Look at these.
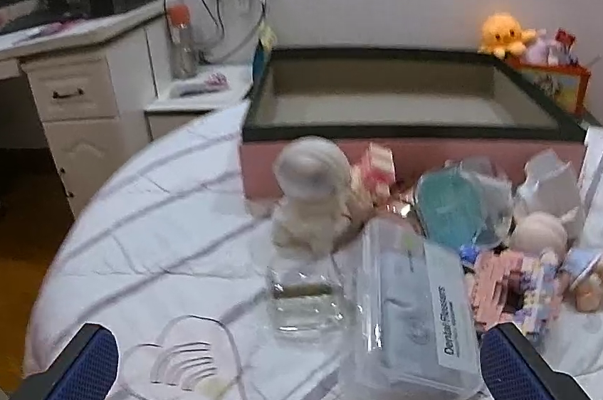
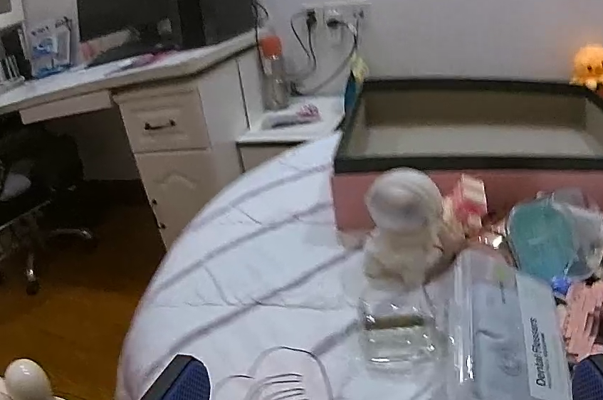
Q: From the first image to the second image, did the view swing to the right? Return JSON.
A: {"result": "no"}
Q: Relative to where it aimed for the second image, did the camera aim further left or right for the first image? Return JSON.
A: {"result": "right"}
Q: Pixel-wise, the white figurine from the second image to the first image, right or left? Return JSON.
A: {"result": "left"}
